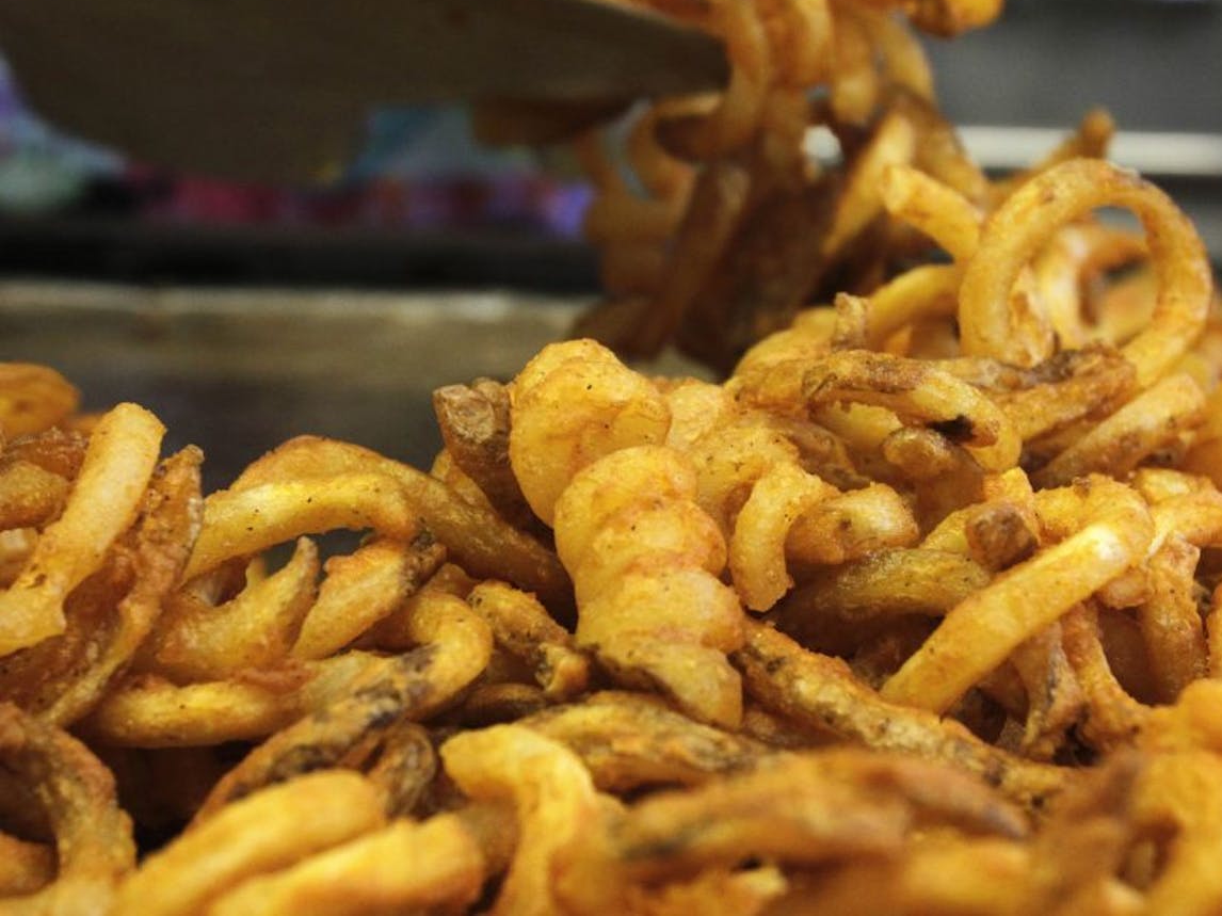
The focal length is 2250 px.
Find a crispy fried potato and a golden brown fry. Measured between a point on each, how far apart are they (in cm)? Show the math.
Crispy fried potato: at (652, 581), depth ≈ 34.5 cm
Golden brown fry: at (877, 716), depth ≈ 34.0 cm
Offset in the image plane ≈ 4.0 cm
Depth offset = 34.5 − 34.0 = 0.5 cm
Distance = √(offset in the image plane² + depth offset²) = √(4.0² + 0.5²) = 4.0 cm
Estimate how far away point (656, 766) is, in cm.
32.7
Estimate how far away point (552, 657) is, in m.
0.35
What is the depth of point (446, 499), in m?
0.38
